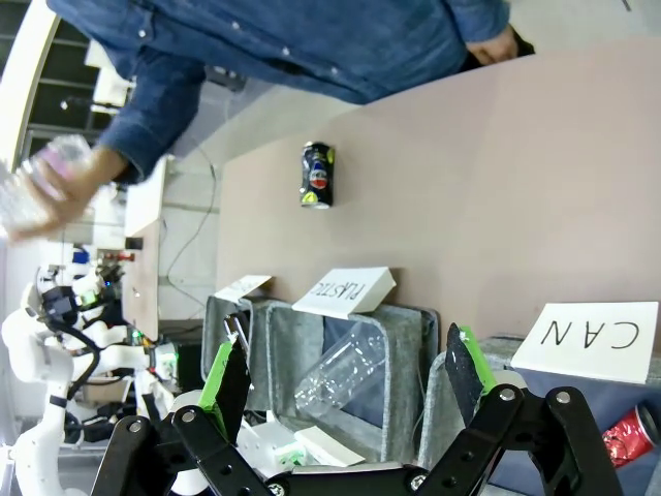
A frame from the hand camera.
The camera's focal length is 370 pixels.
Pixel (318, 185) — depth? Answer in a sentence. Along the camera's viewing axis, pixel (318, 185) is 25.0 inches out.
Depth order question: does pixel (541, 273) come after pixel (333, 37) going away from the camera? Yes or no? No
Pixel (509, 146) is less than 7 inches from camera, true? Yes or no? No
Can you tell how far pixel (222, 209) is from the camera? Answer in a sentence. From where the picture was taken, pixel (222, 209) is about 41.3 inches away.
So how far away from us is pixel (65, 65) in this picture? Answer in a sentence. The photo places pixel (65, 65) at a depth of 167.0 inches.
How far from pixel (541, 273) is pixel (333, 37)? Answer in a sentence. The Euclidean distance from pixel (333, 37) to pixel (541, 273) measures 15.9 inches.
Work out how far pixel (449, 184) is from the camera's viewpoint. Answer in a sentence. The camera sees pixel (449, 184) at a depth of 18.6 inches.
